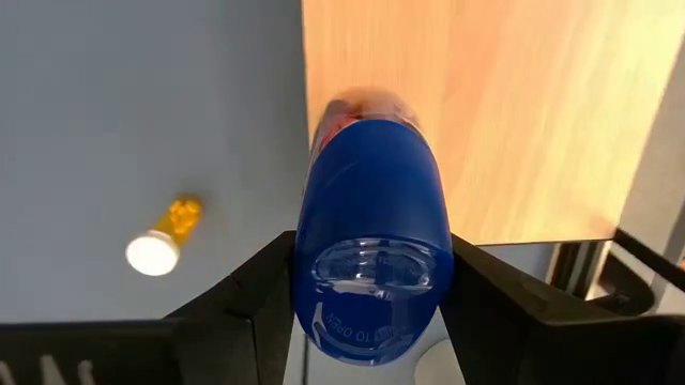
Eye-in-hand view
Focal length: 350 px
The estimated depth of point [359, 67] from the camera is 181 mm.
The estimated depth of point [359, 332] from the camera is 84 mm.
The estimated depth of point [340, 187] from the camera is 85 mm.
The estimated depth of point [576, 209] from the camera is 219 mm.
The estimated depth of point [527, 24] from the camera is 176 mm.
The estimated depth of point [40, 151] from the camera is 229 mm.
